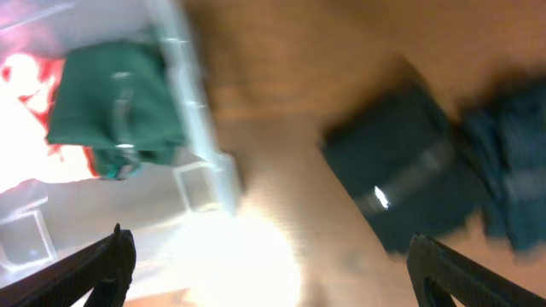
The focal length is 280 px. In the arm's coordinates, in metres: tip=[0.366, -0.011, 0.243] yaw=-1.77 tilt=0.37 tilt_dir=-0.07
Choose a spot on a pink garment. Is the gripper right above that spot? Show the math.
Pink garment: pixel (52, 163)
Where the gripper would land: (282, 167)
Gap right in the picture ≈ -0.290 m
Gap up in the picture ≈ 0.005 m
Picture right, in the arm's axes = (cos(yaw), sin(yaw)) = (cos(-1.77), sin(-1.77)) = (-0.198, -0.980)
Picture up, in the arm's axes = (-sin(yaw), cos(yaw)) = (0.980, -0.198)
Move = gap right × picture right + gap up × picture up = -0.290 × (-0.198, -0.980) + 0.005 × (0.980, -0.198) = (0.062, 0.283) m
Target = tip + move = (0.366, -0.011) + (0.062, 0.283) = (0.428, 0.272) m
Length of the move = √(0.062² + 0.283²) = 0.290 m
Lined up (within 0.02 m)? 0.290 ≥ 0.02, so no
